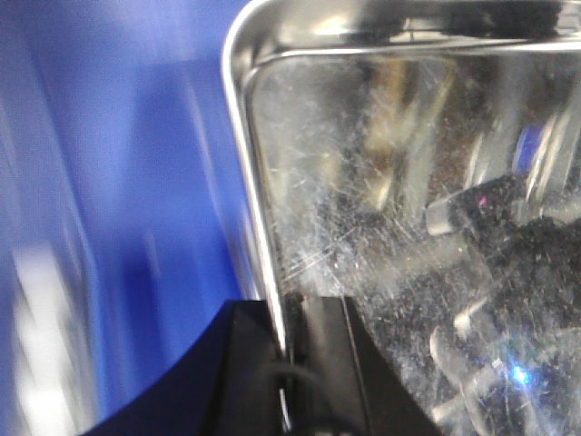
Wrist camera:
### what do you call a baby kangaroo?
a baby kangaroo is called a joey.

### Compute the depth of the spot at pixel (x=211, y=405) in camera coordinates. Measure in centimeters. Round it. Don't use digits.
seven centimetres

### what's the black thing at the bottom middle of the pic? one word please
gripper

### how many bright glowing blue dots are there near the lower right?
there's one glowing blue dot.

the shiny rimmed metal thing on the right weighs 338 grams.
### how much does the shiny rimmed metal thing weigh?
338 grams

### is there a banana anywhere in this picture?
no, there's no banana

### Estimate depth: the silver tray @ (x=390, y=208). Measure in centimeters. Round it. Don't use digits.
eighteen centimetres

